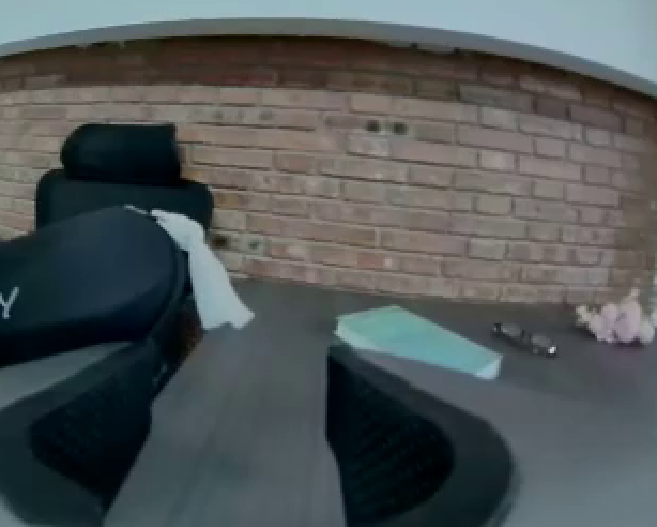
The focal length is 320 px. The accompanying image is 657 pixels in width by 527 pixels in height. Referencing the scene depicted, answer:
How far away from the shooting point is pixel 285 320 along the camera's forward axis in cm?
66.8

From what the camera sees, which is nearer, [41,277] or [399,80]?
[41,277]

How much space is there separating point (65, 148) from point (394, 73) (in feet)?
3.021

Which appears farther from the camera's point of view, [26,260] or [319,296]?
[319,296]

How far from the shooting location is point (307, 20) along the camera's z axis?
619mm

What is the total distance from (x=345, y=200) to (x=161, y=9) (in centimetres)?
70.8

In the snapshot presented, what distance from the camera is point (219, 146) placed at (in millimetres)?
800

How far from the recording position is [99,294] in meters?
0.096

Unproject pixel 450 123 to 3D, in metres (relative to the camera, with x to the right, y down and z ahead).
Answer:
(0.343, -0.357, 0.821)

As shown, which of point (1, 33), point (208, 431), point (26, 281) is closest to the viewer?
point (26, 281)

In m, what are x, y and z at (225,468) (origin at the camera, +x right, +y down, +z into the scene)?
(-0.093, 0.215, 0.309)

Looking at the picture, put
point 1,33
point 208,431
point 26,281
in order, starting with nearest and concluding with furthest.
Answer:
1. point 26,281
2. point 208,431
3. point 1,33

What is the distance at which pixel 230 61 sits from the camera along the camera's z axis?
740 millimetres

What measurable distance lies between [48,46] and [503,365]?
147.7 cm

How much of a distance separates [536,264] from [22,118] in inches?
69.17

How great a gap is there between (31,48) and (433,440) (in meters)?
1.330

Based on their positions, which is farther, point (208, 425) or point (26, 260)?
point (208, 425)

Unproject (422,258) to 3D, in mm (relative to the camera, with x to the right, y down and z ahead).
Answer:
(255, -10, 902)

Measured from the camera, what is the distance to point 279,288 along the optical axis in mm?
834

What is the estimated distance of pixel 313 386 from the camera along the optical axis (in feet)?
1.564

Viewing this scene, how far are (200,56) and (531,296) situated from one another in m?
1.194

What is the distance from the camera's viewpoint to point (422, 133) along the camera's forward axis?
32.41 inches

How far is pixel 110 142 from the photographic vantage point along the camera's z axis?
64.9 cm
